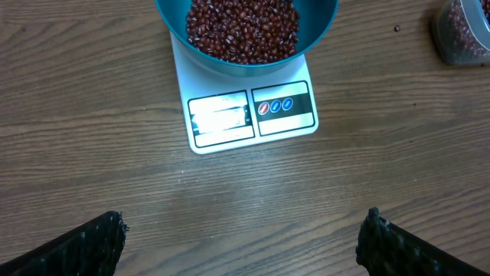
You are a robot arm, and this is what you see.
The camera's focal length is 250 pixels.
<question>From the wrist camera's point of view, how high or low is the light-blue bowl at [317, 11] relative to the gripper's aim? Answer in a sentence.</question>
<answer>In the end effector's frame, the light-blue bowl at [317, 11]'s up/down displacement from the approach line is 7.8cm up.</answer>
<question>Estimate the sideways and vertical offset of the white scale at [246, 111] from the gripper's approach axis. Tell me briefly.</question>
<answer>Shift 0.1cm to the right and 2.6cm down.</answer>
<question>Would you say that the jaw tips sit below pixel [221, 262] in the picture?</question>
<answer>No.</answer>
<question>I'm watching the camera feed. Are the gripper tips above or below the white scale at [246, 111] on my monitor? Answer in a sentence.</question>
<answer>The gripper tips appear below the white scale at [246, 111] in the image.</answer>
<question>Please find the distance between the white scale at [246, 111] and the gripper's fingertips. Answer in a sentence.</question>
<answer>Measured at the fingertips, my distance to the white scale at [246, 111] is 20.2cm.</answer>
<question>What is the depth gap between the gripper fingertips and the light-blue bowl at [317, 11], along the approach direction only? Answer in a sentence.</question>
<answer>The gripper's remaining advance to be level with the light-blue bowl at [317, 11] is 21.8cm.</answer>
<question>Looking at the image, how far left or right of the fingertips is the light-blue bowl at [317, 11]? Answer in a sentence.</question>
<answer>The sideways correction needed to align the end effector with the light-blue bowl at [317, 11] is 7.4cm to the right.</answer>
